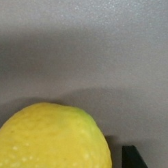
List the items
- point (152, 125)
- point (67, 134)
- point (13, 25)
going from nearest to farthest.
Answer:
point (67, 134)
point (13, 25)
point (152, 125)

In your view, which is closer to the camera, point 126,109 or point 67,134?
point 67,134

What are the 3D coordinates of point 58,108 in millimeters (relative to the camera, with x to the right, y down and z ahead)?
(-13, 12, 133)

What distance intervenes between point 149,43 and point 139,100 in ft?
0.110

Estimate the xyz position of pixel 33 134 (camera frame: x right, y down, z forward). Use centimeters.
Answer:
(-2.2, 2.2, 11.9)

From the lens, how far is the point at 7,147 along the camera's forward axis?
0.117 meters

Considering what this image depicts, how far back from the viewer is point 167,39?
15.4cm

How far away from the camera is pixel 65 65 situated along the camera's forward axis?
15.3cm

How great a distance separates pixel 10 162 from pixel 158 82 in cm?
9.4

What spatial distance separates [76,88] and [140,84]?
3.7cm

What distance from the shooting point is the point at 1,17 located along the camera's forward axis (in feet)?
0.471

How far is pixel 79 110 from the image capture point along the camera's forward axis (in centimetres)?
13.9

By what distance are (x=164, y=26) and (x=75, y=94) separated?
0.065 meters

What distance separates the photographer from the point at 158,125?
16.6cm

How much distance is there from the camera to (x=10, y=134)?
0.121 m

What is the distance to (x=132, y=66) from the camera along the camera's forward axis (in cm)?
15.6

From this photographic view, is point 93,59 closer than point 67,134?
No

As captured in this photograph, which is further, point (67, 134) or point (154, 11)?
point (154, 11)

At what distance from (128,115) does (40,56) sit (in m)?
0.063

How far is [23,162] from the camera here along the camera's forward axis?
112 mm

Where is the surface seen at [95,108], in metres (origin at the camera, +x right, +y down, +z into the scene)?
(0.007, 0.014, 0.160)

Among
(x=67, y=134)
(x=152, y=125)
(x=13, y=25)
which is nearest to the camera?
(x=67, y=134)

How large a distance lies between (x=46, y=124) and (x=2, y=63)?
0.165ft
